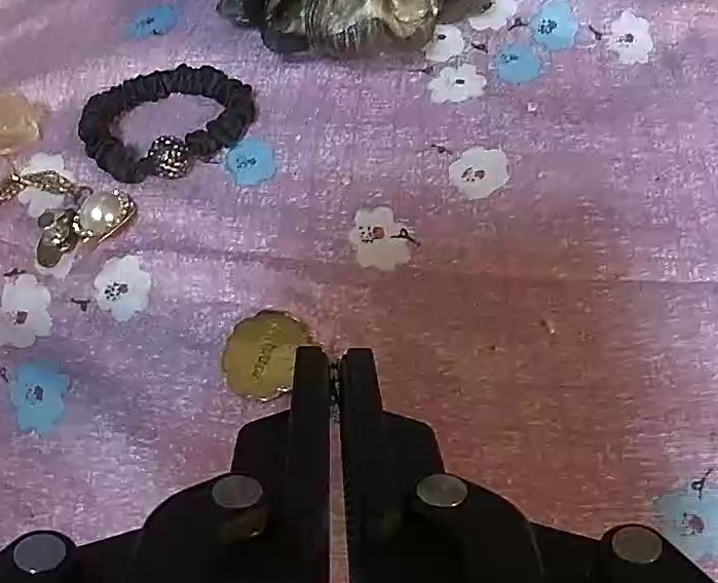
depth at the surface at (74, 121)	0.208 m.
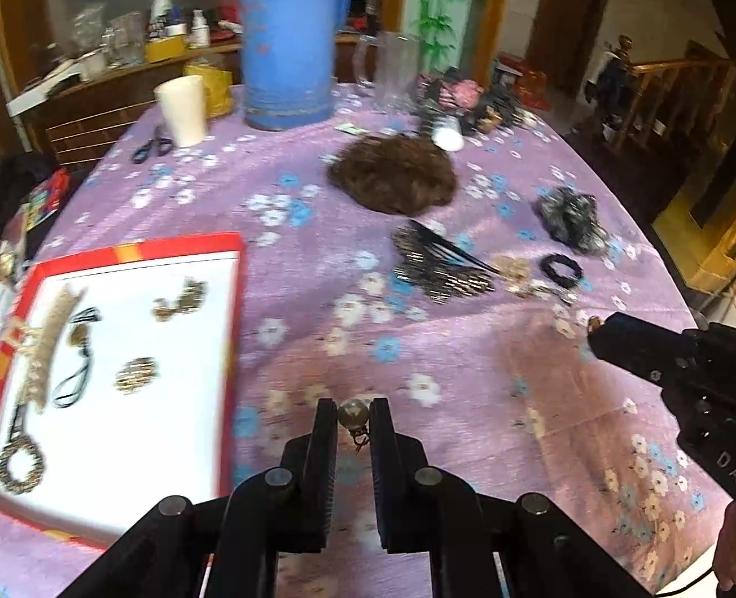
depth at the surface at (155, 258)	0.292 m.
